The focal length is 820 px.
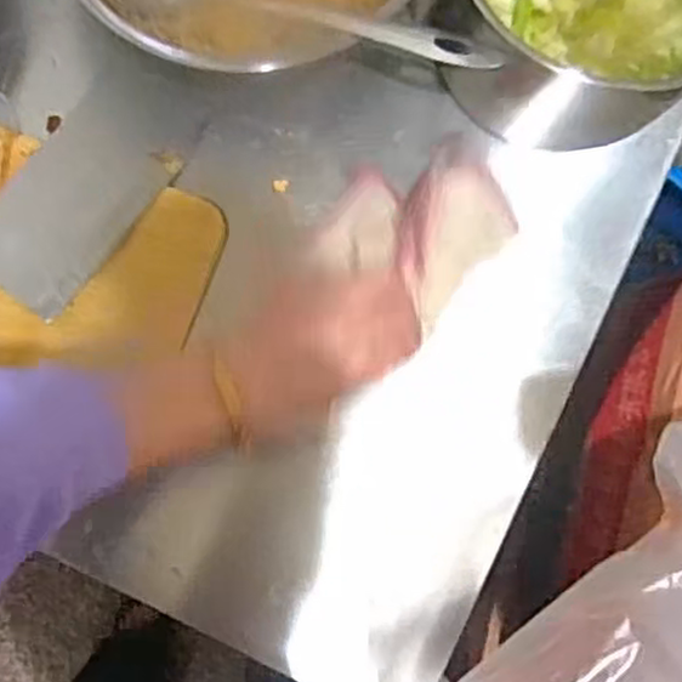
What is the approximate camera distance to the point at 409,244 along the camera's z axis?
20.65 inches

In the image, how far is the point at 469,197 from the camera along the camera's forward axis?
52.3cm

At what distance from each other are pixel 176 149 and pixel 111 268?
9.6 cm

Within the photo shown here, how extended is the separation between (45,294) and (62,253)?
3.1 centimetres

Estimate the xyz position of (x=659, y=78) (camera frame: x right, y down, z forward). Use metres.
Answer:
(0.189, -0.158, 0.573)

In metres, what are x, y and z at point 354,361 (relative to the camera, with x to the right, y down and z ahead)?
(0.005, 0.011, 0.429)

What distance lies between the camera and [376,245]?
514 millimetres

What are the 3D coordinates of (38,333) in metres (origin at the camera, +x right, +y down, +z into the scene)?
(-0.194, -0.006, 0.501)

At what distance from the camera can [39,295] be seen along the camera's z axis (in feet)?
1.661

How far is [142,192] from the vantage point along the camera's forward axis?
1.785 feet

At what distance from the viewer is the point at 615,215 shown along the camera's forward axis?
0.614 metres

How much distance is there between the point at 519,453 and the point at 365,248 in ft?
0.709

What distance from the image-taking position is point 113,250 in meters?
0.529

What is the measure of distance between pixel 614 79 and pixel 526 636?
0.353 m

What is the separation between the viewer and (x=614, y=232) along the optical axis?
0.613 metres

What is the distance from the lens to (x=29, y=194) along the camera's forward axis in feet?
1.724
